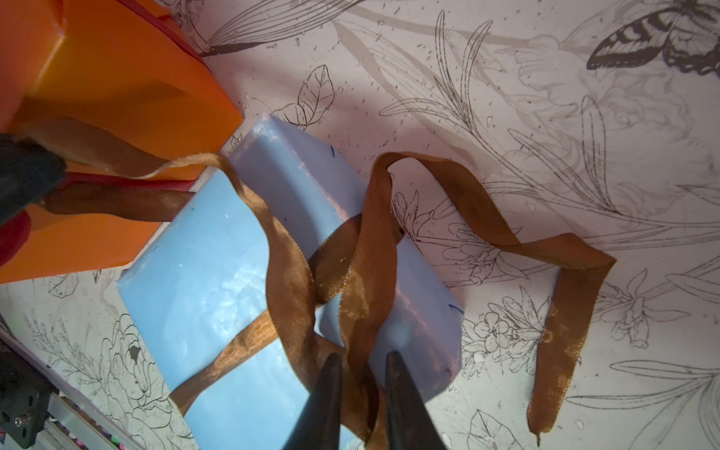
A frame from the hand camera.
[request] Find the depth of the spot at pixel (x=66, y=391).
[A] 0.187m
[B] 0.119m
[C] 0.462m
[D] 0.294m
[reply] [D] 0.294m
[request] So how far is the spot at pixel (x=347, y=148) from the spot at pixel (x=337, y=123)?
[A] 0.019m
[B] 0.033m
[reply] [A] 0.019m
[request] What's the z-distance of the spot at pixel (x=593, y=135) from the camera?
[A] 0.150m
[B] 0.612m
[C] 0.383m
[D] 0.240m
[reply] [A] 0.150m
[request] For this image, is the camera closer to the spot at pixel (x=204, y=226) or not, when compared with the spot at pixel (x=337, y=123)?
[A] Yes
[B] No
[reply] [A] Yes
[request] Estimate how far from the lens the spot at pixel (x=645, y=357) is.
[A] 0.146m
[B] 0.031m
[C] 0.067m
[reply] [A] 0.146m
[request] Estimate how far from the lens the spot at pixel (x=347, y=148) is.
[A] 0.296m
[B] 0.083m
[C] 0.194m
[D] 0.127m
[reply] [C] 0.194m
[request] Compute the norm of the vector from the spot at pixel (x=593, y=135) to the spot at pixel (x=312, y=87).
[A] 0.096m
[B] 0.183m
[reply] [B] 0.183m
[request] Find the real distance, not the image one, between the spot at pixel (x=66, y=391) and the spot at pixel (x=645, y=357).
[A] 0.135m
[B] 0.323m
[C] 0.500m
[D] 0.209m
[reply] [C] 0.500m
